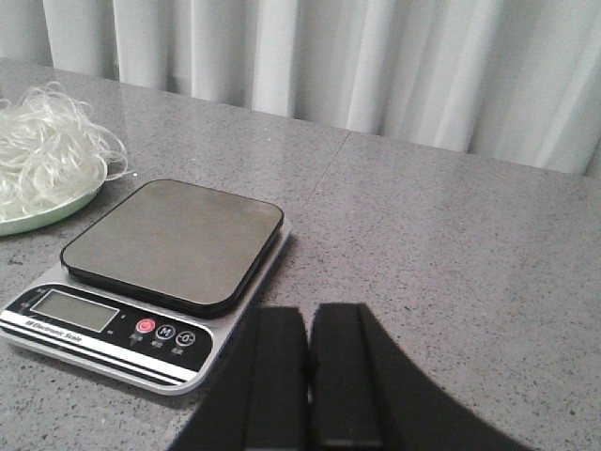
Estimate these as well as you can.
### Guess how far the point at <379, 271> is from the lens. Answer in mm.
Estimated at 413 mm.

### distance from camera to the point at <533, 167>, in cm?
It's 63.8 cm away.

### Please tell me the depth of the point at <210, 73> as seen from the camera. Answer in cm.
I'd estimate 72.6 cm.

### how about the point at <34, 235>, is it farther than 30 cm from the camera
yep

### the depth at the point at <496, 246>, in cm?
Close to 46.4 cm.

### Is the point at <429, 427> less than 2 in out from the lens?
nope

